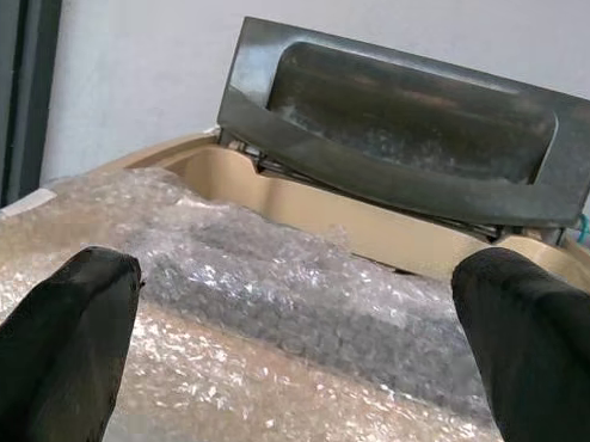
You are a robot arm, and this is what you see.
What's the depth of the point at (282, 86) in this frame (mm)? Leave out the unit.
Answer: 612
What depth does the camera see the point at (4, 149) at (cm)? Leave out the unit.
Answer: 76.8
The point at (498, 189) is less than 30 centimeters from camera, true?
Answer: no
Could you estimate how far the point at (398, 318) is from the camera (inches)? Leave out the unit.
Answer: 10.9
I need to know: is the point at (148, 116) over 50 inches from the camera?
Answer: no
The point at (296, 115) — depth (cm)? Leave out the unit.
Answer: 62.2
